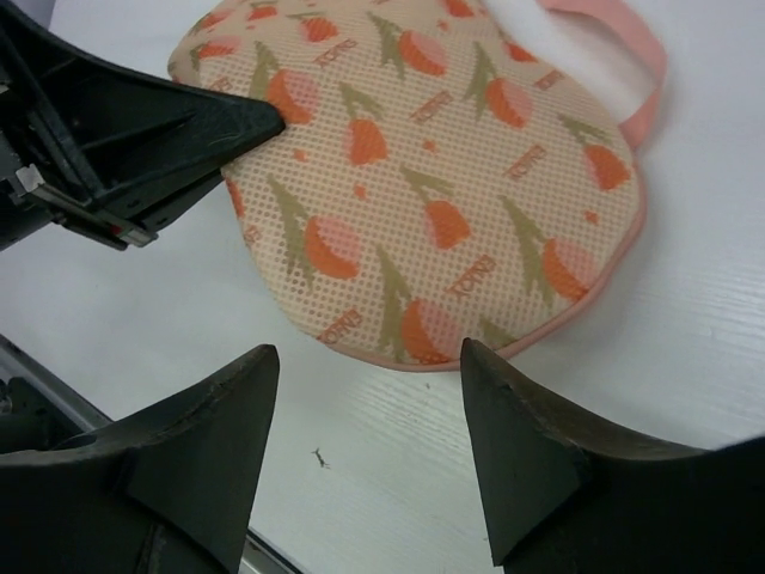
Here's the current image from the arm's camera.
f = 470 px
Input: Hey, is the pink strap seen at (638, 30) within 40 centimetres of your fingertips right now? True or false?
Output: true
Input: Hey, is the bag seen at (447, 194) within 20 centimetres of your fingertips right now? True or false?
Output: true
